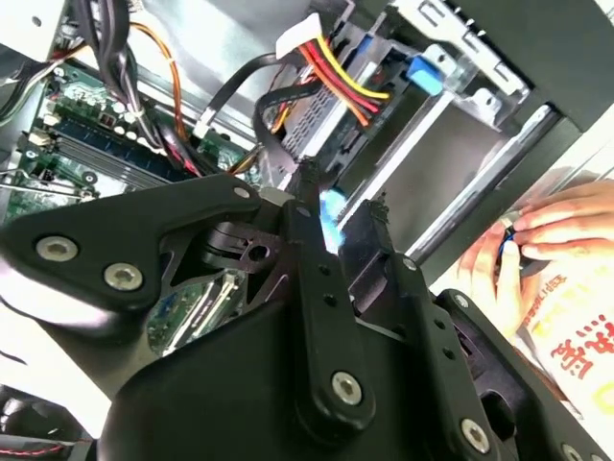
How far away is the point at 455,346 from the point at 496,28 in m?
0.13

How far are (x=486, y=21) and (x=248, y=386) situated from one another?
16.1cm

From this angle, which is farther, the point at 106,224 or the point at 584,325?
the point at 584,325

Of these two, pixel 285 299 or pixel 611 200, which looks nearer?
pixel 285 299

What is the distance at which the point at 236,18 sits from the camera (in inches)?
11.14

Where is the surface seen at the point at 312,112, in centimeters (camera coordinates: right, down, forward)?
(0.4, -6.6, 21.9)

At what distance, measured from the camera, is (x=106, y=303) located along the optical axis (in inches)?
2.43

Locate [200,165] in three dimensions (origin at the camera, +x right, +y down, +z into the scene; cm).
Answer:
(-7.3, -4.3, 26.3)

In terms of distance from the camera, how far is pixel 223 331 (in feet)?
0.24

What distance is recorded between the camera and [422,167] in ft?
0.89

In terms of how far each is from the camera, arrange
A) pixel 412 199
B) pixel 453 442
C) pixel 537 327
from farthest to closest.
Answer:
pixel 537 327, pixel 412 199, pixel 453 442

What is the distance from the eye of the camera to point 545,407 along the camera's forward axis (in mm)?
85

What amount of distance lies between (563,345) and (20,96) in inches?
27.31

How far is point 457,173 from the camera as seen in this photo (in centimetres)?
24.0

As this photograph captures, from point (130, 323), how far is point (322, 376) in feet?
0.11

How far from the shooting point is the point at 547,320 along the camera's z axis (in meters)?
0.57

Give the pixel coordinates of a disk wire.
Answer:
[331,214]

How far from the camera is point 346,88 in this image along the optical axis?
0.17m
